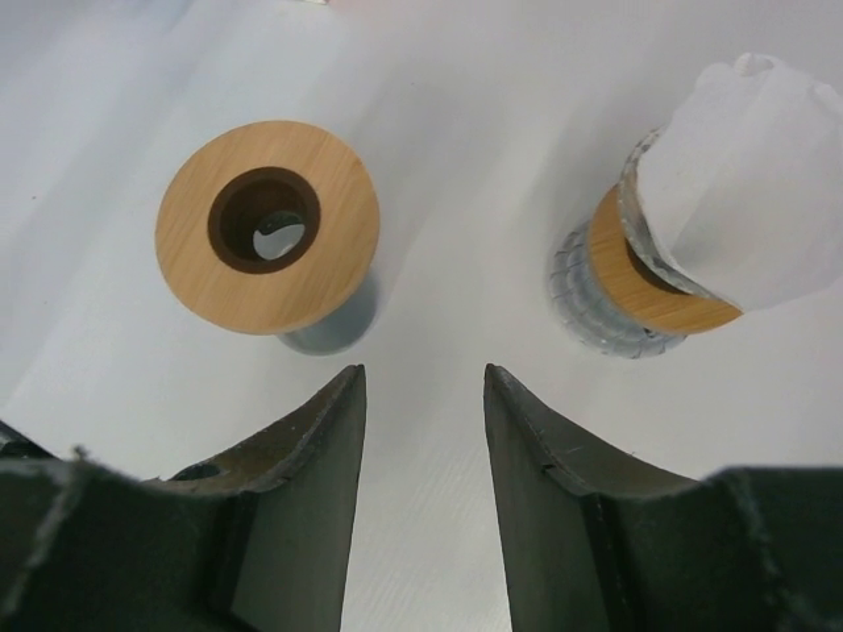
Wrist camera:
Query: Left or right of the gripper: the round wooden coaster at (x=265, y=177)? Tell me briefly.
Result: Left, as far as I can tell.
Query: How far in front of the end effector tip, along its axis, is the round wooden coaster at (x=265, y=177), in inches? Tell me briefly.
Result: Close to 6.0 inches.
